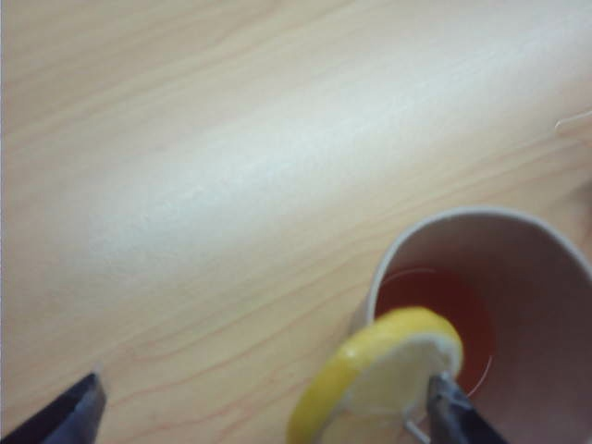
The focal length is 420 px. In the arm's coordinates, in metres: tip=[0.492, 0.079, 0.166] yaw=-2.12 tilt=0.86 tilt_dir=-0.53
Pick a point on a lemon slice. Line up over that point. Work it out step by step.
Lemon slice: at (384, 375)
Going straight down, the gripper lands at: (287, 384)
Error right in the picture ≈ 0.027 m
Error up in the picture ≈ 0.004 m
Picture right, in the arm's axes = (cos(yaw), sin(yaw)) = (cos(-2.12), sin(-2.12)) = (-0.522, -0.853)
Picture up, in the arm's axes = (-sin(yaw), cos(yaw)) = (0.853, -0.522)
Move = error right * picture right + error up * picture up = 0.027 * (-0.522, -0.853) + 0.004 * (0.853, -0.522) = (-0.011, -0.025) m
New position = tip + move = (0.492, 0.079) + (-0.011, -0.025) = (0.481, 0.054) m
Distance to move = sqrt((-0.011)^2 + (-0.025)^2) = 0.027 m
Lined up before moving (within 0.02 m)? 0.027 >= 0.02, so no
